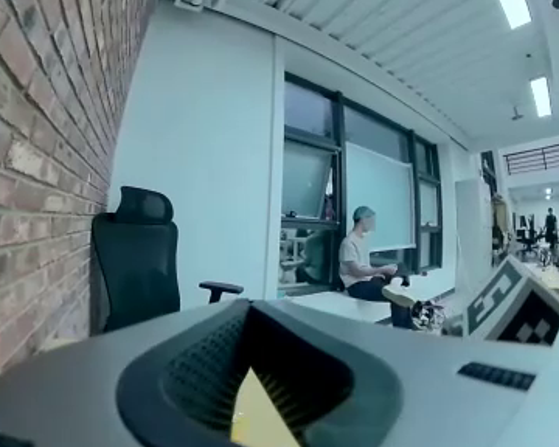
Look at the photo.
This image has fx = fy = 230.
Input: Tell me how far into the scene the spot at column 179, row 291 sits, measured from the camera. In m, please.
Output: 1.33 m.
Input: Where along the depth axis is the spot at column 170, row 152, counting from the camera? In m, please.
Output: 1.28 m.
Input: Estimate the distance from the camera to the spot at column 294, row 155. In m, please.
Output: 2.27 m.
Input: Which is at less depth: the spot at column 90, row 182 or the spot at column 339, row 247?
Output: The spot at column 90, row 182.
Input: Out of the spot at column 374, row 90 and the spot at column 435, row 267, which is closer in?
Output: The spot at column 374, row 90.
